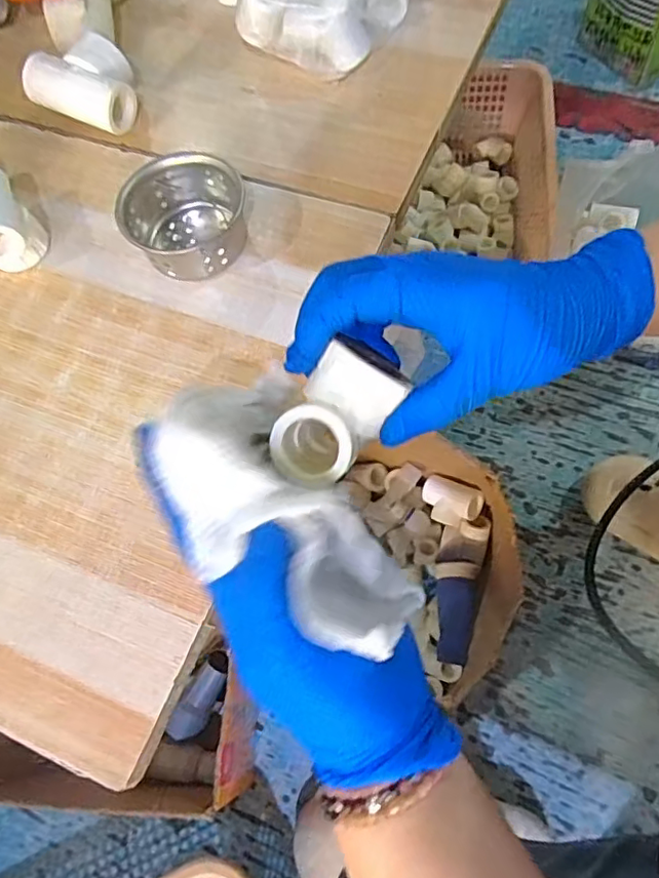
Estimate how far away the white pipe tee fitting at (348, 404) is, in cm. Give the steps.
Opposite edges: (376, 354), (288, 480)
True size: about 6.4 cm
Size in the image = sqrt((376 - 288)^2 + (480 - 354)^2) = 154 px
Focal length: about 600 px
Distance from the camera = focal length * true size / size in the image = 600 * 6.4 / 154 = 24.9 cm
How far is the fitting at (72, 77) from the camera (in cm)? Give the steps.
Opposite edges: (21, 84), (133, 84)
True size: about 7.8 cm
Size in the image = 133 - 21 = 112 px
Distance from the camera = focal length * true size / size in the image = 600 * 7.8 / 112 = 41.8 cm
